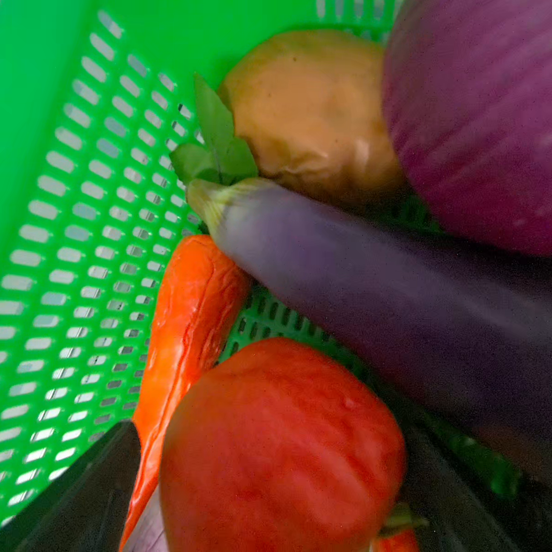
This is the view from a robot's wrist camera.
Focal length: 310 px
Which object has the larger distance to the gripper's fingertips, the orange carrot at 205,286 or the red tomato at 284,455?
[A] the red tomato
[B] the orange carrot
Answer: B
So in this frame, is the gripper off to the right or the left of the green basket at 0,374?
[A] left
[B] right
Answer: B
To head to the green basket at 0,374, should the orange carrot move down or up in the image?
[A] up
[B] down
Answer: B
